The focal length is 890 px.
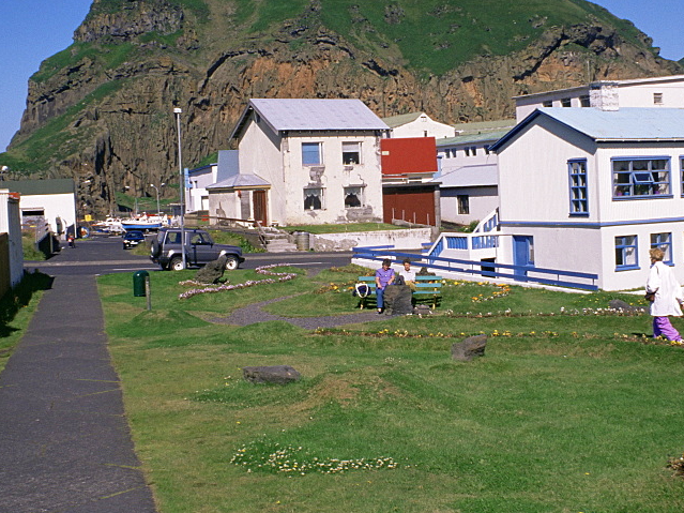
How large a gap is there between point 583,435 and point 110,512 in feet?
19.9

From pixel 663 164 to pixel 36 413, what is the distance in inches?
1090

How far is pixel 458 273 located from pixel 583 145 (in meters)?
7.10

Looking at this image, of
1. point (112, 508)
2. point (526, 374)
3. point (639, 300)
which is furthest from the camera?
point (639, 300)

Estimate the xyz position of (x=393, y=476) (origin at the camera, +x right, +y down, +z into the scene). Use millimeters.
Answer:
(604, 2555, 10443)

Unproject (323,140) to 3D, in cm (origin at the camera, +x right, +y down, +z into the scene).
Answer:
(-135, -865, 6618)

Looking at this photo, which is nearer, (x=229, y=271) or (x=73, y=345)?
(x=73, y=345)

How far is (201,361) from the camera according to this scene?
19.2 metres

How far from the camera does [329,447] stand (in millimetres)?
11595

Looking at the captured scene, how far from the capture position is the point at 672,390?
14.3 meters

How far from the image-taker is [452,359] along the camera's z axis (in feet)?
58.9

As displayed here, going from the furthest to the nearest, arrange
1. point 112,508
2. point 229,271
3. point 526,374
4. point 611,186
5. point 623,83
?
1. point 623,83
2. point 229,271
3. point 611,186
4. point 526,374
5. point 112,508

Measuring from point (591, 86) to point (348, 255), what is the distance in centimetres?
1725

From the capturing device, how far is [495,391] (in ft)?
48.6

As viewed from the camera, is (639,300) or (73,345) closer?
(73,345)

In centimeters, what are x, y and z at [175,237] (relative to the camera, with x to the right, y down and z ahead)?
(-837, -99, 4512)

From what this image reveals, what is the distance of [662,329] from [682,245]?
738 inches

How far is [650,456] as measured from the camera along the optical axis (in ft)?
34.9

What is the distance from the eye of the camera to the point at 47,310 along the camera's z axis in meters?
30.6

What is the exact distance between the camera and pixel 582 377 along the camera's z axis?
622 inches

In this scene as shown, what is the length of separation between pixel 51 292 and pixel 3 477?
26053 mm

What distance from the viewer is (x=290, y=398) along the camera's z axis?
47.0 feet

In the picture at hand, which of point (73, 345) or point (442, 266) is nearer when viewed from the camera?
point (73, 345)
